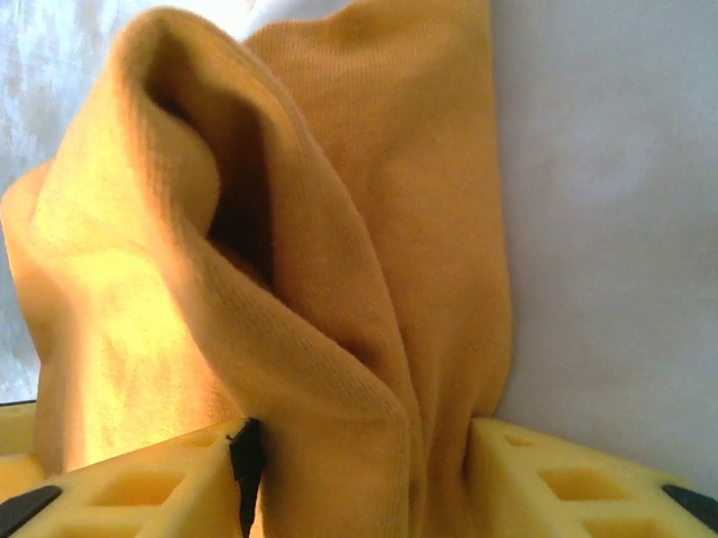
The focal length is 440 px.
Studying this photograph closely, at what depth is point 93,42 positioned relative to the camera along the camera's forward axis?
207 millimetres

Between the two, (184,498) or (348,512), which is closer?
(184,498)

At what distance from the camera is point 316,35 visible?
3.81 inches

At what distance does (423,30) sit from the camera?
3.51 inches

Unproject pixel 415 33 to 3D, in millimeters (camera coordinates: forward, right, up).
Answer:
(90, 12, 49)

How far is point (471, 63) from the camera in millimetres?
87

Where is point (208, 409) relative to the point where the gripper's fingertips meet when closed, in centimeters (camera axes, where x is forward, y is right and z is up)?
(1.3, -3.7, 0.2)

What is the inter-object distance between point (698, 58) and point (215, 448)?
0.100 m

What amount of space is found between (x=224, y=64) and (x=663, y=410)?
96 millimetres

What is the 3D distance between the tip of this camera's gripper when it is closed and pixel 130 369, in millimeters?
75

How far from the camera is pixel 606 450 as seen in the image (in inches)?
3.13

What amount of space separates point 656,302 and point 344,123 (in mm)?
67

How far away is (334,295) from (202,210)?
1.13 inches

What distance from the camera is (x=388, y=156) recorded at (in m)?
0.090

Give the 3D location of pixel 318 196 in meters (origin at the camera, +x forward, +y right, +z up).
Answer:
(0.081, -0.008, 0.014)

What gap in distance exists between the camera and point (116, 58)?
0.073 m

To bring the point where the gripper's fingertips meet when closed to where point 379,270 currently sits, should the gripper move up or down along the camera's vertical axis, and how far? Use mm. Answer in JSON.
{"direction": "up", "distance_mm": 36}

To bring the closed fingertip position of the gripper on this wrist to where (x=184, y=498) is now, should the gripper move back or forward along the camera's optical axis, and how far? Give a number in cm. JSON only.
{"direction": "back", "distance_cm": 3.2}

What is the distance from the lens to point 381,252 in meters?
0.091

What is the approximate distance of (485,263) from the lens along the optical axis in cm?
8.7

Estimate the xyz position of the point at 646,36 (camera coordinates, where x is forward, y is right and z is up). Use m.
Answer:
(0.071, 0.047, 0.039)

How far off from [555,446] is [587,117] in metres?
0.058

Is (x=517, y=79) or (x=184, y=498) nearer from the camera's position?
(x=184, y=498)
